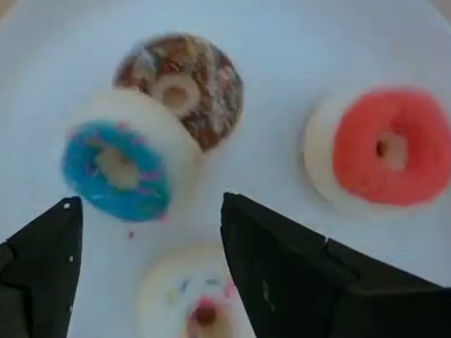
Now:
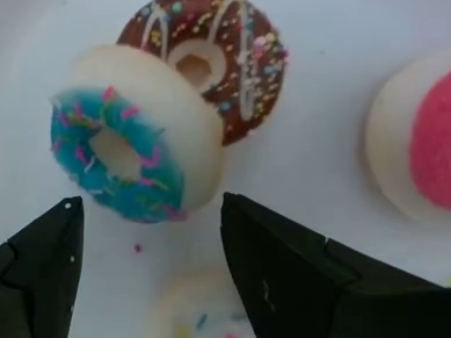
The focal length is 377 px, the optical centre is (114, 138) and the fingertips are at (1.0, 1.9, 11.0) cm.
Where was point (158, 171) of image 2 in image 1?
[153, 183]
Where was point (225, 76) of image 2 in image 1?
[199, 100]
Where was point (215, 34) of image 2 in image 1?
[189, 70]
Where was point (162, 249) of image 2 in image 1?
[151, 235]
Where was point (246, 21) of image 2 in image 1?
[212, 59]
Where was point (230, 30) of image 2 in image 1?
[200, 67]
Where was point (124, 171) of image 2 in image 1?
[121, 179]
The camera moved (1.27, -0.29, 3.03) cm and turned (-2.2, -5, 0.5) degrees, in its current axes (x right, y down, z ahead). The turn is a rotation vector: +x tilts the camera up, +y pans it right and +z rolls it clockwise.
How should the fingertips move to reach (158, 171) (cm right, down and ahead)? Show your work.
Match in image 1: (153, 183)
Lens distortion: small
Without the rotation = (153, 183) rotated by (2.2, 5, -0.5) degrees = (187, 168)
Shift in x = 187 - 158 = 29 px
Pixels from centre = 187 - 114 = 73 px
Depth = (focal length * move right - pixels from centre * move ahead) / shift = (377 * 1.27 - 73 * 3.03) / 29 = (478.79 - 221.19) / 29 = 257.6 / 29 = 8.9 cm
Right of the camera = (x - centre x) * depth / focal length = (158 - 114) * 8.9 / 377 = 1.0 cm
Down from the camera = (y - centre y) * depth / focal length = (171 - 138) * 8.9 / 377 = 0.8 cm
Offset = (right, down, depth) - fingertips = (1.0, 0.8, 8.9) - (1.0, 1.9, 11.0) = (0.0, -1.1, -2.1) cm
Would the fingertips close on that exact spot? maybe
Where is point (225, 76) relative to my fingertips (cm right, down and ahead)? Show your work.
Match in image 1: (199, 100)
Lens distortion: small, but there's too little parallax to triangulate reliably
Depth ≈ 9.8 cm
Right of the camera = (x - centre x) * depth / focal length = (225 - 114) * 9.8 / 377 = 2.9 cm
Down from the camera = (y - centre y) * depth / focal length = (76 - 138) * 9.8 / 377 = -1.6 cm
Offset = (right, down, depth) - fingertips = (2.9, -1.6, 9.8) - (1.0, 1.9, 11.0) = (1.9, -3.5, -1.2) cm
Would the fingertips close on that exact spot? no
